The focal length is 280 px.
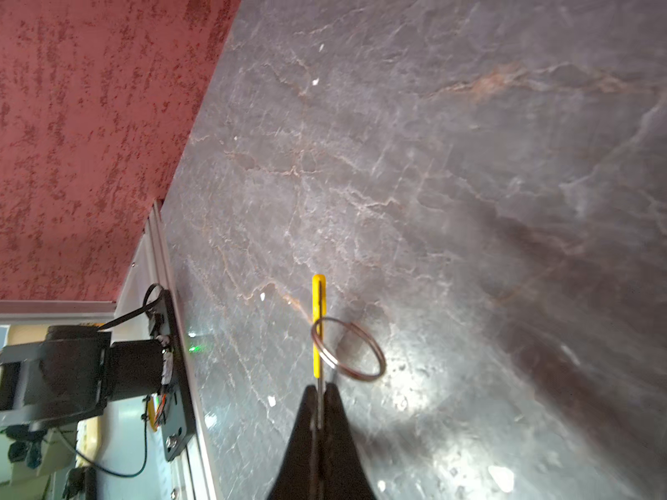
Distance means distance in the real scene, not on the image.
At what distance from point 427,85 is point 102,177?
0.542 metres

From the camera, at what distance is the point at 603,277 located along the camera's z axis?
4.37 inches

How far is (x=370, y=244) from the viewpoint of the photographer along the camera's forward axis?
0.181m

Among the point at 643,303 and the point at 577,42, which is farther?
the point at 577,42

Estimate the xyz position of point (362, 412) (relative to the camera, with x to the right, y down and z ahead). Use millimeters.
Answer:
(16, 90, 170)

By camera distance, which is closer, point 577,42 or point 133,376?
point 577,42

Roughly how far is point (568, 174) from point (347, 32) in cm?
18.8

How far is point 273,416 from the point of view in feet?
0.723

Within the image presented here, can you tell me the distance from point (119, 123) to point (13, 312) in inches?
16.32

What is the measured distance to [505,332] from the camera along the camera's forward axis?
0.422 feet

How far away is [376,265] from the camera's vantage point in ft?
0.579

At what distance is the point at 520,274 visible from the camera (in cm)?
12.8

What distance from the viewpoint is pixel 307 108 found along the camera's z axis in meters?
0.244

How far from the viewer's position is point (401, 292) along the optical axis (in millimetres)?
163

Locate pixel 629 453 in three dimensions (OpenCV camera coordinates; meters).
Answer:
(0.098, 0.064, 0.102)

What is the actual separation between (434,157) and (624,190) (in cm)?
7.7
